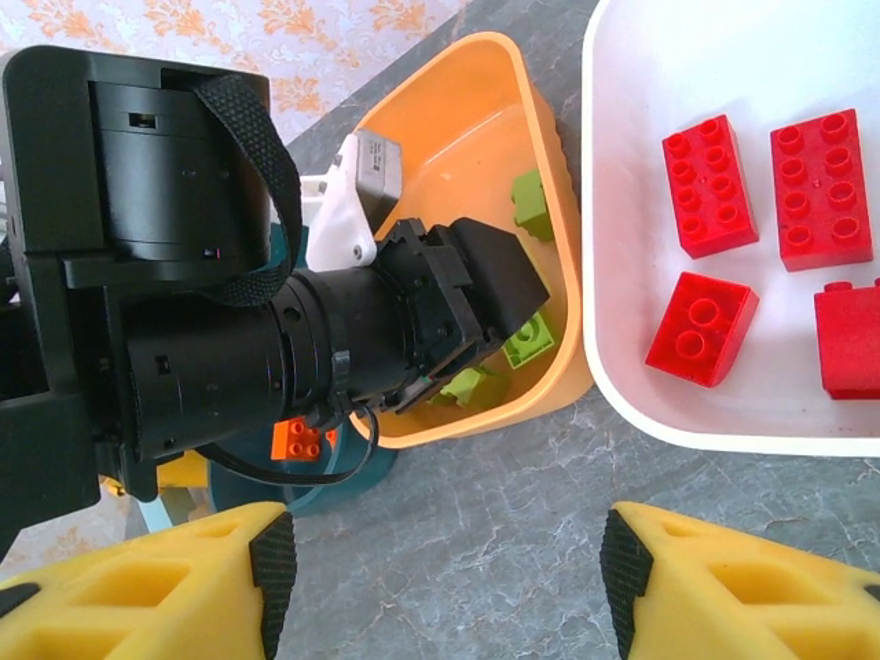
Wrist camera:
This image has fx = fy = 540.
If the small green lego at pixel (532, 216) were picked up and set down at the red studded plastic lego brick at pixel (817, 151), it would have traveled across the image to the right.
best vertical move in the frame to get closer to the red studded plastic lego brick at pixel (817, 151): up
